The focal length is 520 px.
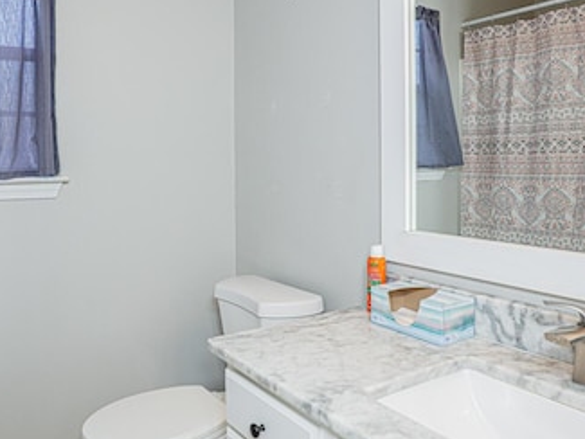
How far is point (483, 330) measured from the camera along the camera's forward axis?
4.39 feet

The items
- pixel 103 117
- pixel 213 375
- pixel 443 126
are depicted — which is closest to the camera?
pixel 443 126

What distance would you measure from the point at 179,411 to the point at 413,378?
0.88 metres

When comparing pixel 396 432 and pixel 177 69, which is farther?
pixel 177 69

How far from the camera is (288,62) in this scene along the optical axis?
1.93 metres

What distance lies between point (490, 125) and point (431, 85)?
0.20 m

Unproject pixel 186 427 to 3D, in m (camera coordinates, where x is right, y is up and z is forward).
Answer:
(-0.33, -0.62, 1.61)

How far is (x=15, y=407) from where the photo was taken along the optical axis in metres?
1.86

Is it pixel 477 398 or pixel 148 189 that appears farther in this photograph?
pixel 148 189

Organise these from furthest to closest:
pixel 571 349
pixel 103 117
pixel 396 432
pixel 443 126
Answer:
pixel 103 117, pixel 443 126, pixel 571 349, pixel 396 432

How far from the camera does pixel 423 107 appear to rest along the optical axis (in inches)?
57.8

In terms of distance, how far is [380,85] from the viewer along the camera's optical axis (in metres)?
1.55

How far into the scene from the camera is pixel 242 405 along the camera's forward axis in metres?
1.24

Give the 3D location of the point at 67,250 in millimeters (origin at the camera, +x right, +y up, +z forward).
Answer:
(-850, -116, 1913)

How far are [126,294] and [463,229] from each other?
1315 mm

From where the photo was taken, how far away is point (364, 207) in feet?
5.48

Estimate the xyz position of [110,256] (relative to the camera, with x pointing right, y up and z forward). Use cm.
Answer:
(-72, -14, 201)

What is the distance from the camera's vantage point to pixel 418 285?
148 centimetres

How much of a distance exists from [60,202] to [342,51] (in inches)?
45.4

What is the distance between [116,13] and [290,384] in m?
1.57

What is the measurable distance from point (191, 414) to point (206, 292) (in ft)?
2.21

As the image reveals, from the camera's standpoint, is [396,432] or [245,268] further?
[245,268]

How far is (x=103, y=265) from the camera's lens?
2003 millimetres
